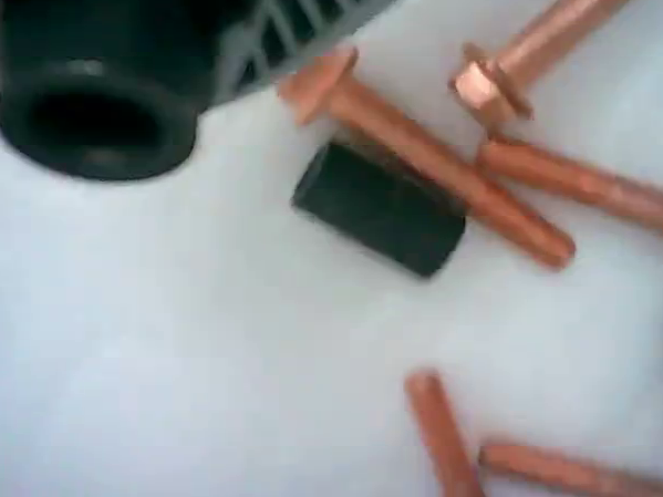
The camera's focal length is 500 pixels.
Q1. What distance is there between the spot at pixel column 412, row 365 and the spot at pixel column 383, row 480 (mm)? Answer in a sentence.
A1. A straight line from the spot at pixel column 412, row 365 to the spot at pixel column 383, row 480 would be 52 mm long.

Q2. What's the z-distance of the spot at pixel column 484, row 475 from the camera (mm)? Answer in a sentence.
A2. Seen from the camera, the spot at pixel column 484, row 475 lies at a depth of 225 mm.

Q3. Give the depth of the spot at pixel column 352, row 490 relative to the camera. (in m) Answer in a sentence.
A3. The distance from the camera to the spot at pixel column 352, row 490 is 0.217 m.

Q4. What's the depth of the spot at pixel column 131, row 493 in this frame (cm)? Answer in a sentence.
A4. The spot at pixel column 131, row 493 appears at a camera distance of 20.8 cm.

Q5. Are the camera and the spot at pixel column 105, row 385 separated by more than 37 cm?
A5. No

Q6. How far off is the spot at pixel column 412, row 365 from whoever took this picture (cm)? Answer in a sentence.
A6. The depth of the spot at pixel column 412, row 365 is 23.7 cm.

